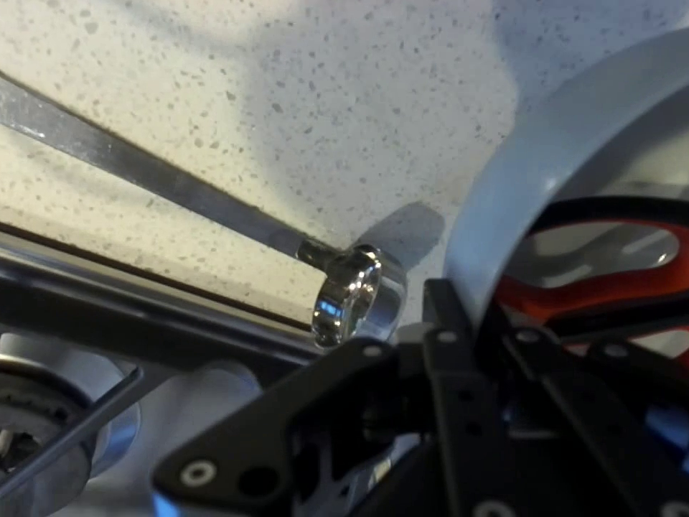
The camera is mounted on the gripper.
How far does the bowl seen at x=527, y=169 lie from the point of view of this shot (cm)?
Approximately 13.1 cm.
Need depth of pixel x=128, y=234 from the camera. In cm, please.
Close to 24.6 cm.
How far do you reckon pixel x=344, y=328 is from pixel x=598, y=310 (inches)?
About 4.7 in, straight-line.
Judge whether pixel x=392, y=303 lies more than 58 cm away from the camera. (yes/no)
no
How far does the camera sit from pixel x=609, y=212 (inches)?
Roughly 6.0 in from the viewpoint.
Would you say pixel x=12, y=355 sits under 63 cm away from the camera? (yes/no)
yes
